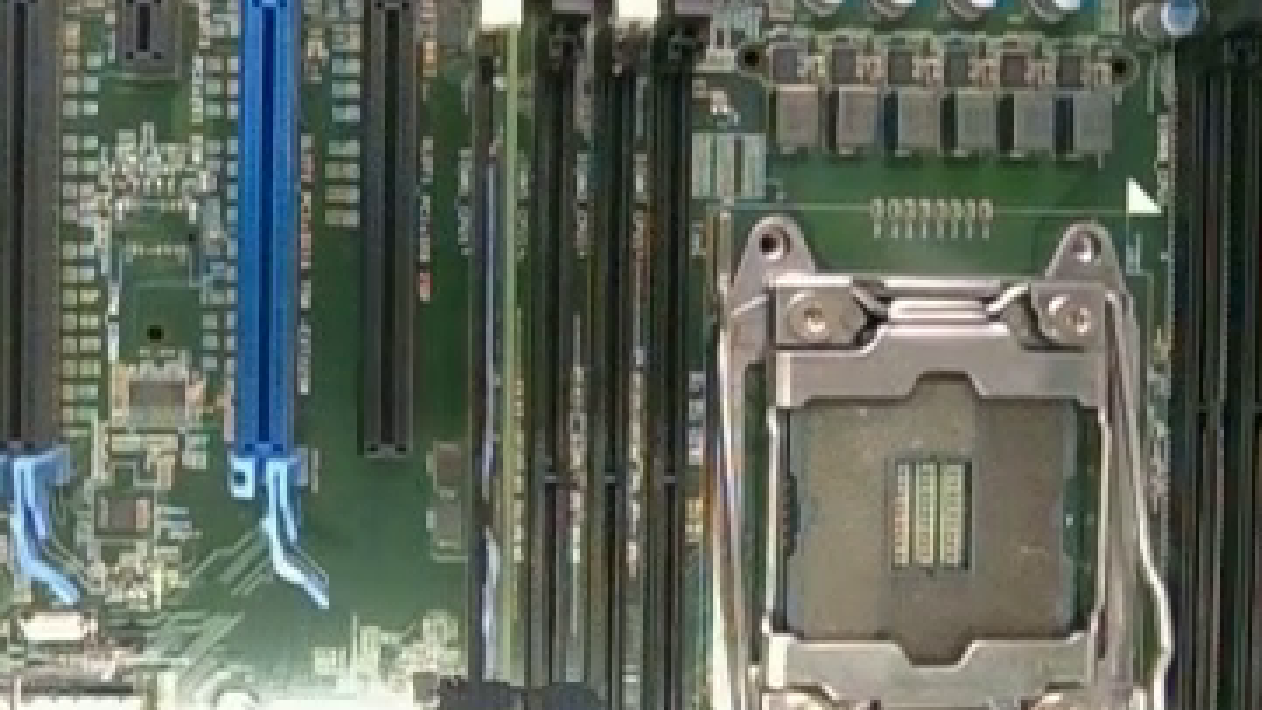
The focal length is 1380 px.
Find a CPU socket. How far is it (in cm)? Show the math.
Location: (938, 578)
Endpoints: (717, 512), (1147, 508)
Span in the image = √((1147 - 717)² + (512 - 508)²) = 430 px
Real span ≈ 7.8 cm
Depth = focal length × real span / span in the image = 1380 × 7.8 / 430 = 25.0 cm
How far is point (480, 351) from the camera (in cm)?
24.0
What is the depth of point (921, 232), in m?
0.24
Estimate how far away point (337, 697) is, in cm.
24.1
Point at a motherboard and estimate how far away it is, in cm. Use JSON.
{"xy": [316, 211], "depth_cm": 23.9}
